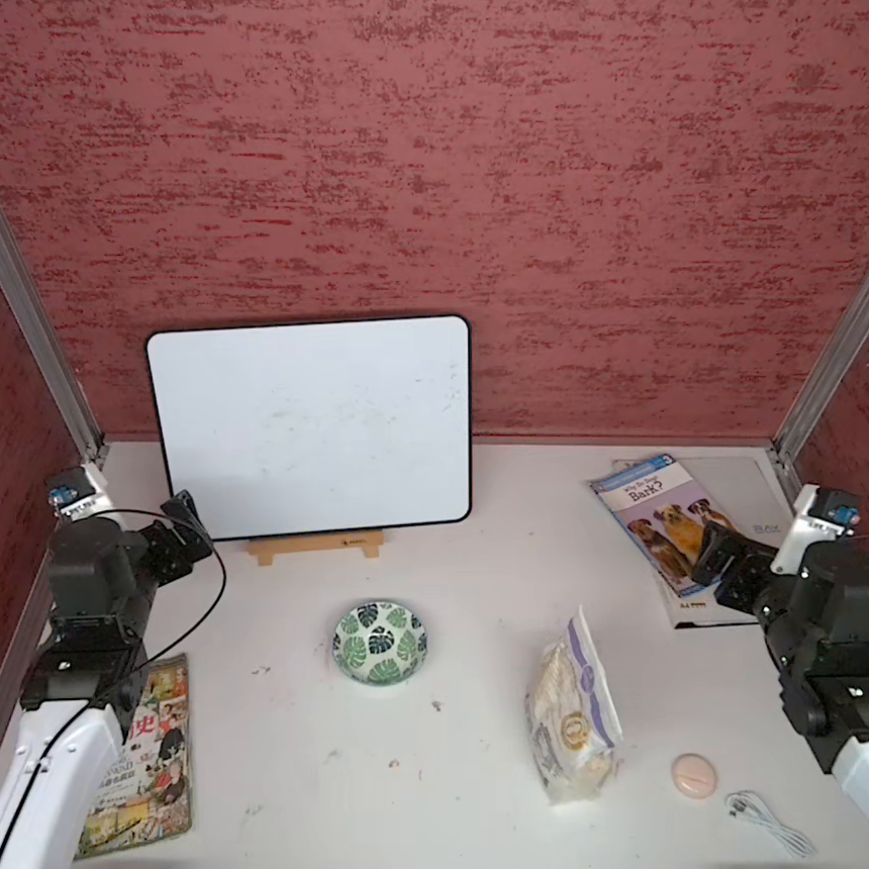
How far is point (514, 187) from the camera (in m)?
0.93
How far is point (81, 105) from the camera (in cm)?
85.7
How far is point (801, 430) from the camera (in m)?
1.24
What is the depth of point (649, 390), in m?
1.20
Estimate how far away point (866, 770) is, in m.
0.53
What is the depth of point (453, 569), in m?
1.06
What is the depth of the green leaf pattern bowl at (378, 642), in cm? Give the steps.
Opposite edges: (330, 642), (427, 642)
True span ≈ 12.6 cm
Span in the image = 427 − 330 = 97 px
Focal length ≈ 730 px
Depth = focal length × true span / span in the image = 730 × 12.6 / 97 = 94.8 cm
